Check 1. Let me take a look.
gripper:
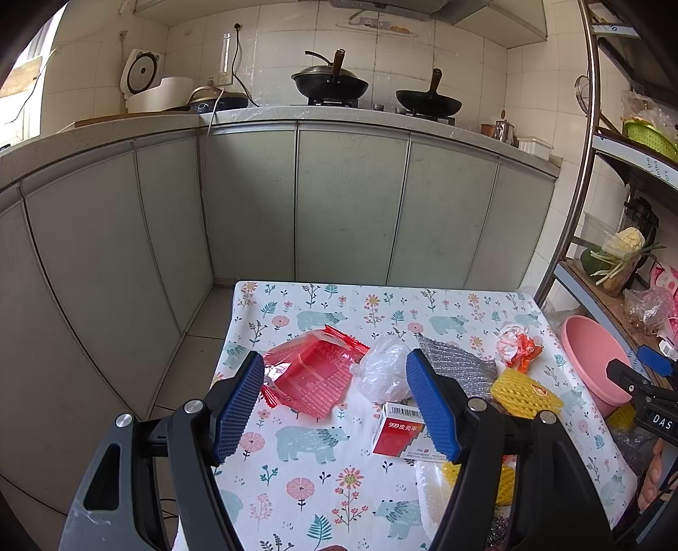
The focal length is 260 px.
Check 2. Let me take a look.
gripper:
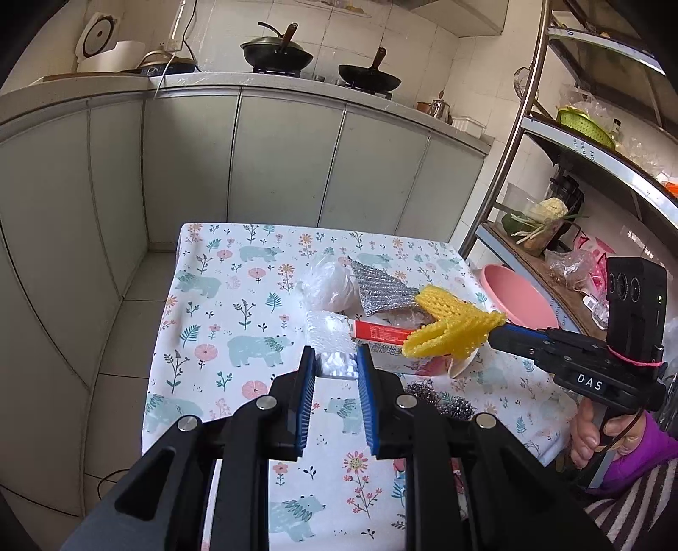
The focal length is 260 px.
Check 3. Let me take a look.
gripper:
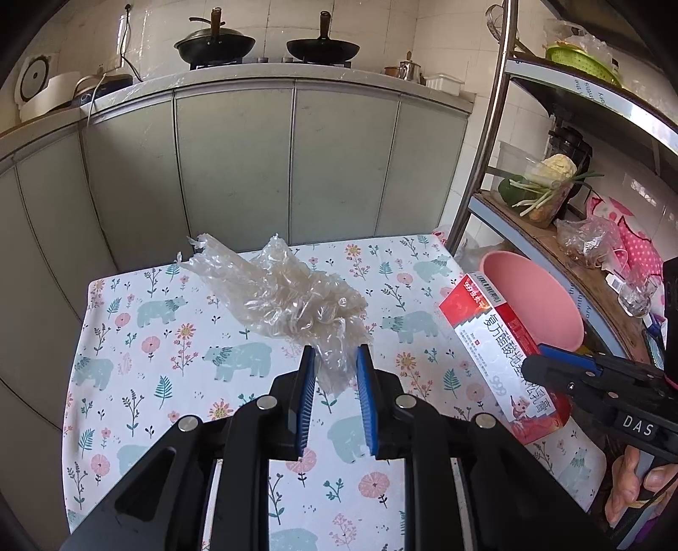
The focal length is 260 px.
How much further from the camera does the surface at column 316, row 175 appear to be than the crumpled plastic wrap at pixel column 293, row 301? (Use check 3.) 790 millimeters
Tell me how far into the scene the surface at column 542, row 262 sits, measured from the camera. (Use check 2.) 607 millimeters
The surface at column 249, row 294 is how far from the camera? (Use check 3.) 122 millimeters
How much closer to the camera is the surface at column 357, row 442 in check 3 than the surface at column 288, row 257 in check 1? 887 millimeters
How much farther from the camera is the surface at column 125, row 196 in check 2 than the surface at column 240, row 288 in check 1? 286 millimeters
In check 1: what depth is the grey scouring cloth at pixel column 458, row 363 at 242 millimeters
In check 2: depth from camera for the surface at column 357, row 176 1034 millimeters
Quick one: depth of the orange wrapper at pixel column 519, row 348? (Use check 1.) 277 millimeters
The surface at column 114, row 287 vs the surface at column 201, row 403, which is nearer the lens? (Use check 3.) the surface at column 201, row 403
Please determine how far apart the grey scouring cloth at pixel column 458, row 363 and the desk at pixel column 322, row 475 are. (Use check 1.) 171 millimeters
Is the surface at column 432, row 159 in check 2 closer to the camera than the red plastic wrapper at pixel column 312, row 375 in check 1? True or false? false
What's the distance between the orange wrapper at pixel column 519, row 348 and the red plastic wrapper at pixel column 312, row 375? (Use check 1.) 267 millimeters
